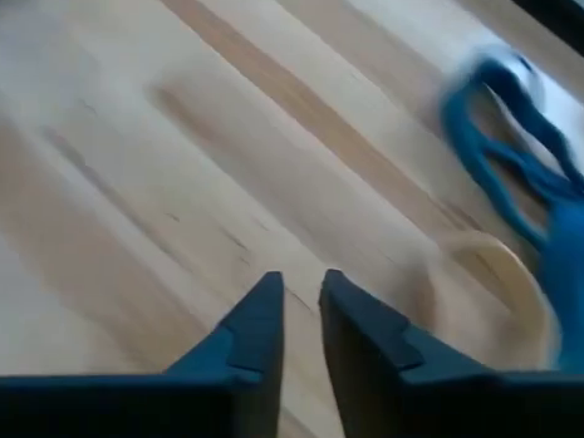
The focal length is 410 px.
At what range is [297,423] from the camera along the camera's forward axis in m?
0.175

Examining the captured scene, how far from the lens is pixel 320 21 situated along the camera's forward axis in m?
0.219

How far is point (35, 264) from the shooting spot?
173 mm

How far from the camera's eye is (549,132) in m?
0.202

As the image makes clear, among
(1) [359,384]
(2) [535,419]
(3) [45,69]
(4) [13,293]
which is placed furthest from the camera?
(3) [45,69]

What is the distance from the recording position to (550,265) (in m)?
0.191

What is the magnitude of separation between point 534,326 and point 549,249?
0.036 metres

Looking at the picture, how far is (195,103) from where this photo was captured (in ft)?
0.653

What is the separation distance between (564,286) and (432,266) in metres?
0.056

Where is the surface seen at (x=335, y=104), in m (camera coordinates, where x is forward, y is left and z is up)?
(0.210, -0.022, 0.058)

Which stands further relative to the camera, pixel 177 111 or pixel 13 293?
pixel 177 111

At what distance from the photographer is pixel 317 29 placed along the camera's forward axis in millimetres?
217

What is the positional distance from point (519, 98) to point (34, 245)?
23.8cm

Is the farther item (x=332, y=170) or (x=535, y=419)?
(x=332, y=170)

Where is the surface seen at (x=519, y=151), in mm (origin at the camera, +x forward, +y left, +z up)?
(208, -112, 34)

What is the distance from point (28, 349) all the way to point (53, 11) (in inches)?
6.48

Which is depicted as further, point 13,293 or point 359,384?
point 13,293

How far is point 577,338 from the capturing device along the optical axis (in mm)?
183

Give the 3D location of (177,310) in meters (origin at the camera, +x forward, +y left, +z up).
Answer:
(0.178, 0.051, -0.040)

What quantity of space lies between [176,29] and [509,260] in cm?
19.8

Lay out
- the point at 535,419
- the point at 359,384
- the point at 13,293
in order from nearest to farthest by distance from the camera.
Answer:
the point at 535,419 < the point at 359,384 < the point at 13,293

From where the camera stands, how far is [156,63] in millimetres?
201

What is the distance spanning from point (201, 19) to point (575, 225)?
20.7cm
